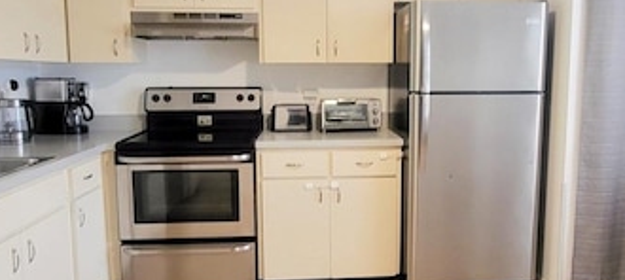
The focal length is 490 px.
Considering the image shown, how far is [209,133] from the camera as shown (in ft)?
10.5

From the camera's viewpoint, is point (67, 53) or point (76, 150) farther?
point (67, 53)

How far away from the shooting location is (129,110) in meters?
3.34

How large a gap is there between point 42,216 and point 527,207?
235 cm

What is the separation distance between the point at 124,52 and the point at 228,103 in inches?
26.5

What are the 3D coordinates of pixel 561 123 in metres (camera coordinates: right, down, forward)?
(1.35, -0.09, 2.51)

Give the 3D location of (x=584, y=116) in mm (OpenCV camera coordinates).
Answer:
(1424, -124, 2424)

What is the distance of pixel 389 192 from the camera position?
2.82 m

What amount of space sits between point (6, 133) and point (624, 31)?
3.29m

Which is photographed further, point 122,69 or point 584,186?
point 122,69

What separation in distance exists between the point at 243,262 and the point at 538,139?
1779 mm

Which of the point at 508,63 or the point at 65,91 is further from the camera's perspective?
the point at 65,91

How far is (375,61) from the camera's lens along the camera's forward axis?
301 centimetres

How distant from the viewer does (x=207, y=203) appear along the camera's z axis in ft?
9.16

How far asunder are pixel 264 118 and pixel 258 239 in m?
0.86

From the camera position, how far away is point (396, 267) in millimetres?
2877

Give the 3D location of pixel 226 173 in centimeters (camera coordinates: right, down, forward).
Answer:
(-46, 18, 275)

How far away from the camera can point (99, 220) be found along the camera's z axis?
2.68m

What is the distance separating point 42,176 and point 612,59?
268cm

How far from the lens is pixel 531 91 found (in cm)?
251

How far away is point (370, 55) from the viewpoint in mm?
2988
